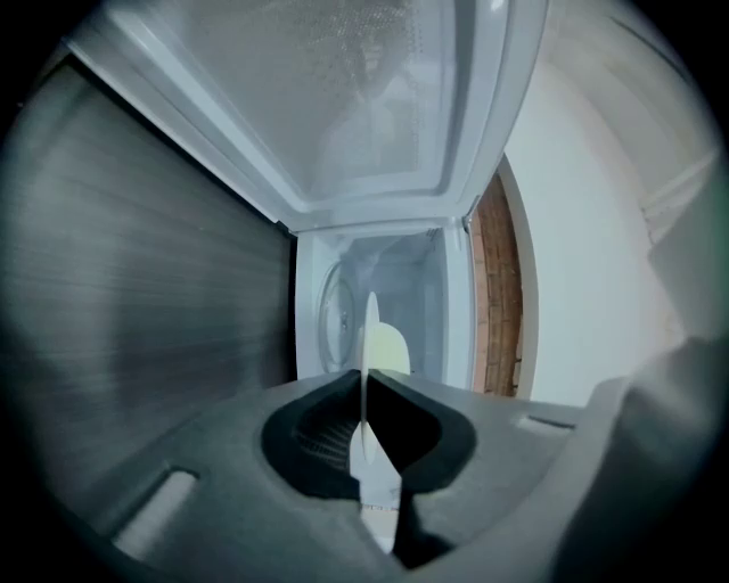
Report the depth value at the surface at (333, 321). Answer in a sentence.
The surface at (333, 321) appears at a camera distance of 29.4 centimeters.
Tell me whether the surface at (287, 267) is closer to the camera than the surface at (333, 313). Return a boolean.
True
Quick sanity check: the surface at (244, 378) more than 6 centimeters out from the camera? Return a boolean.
True
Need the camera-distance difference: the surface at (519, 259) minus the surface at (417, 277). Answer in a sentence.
The extra depth of the surface at (519, 259) over the surface at (417, 277) is 10.2 centimeters.
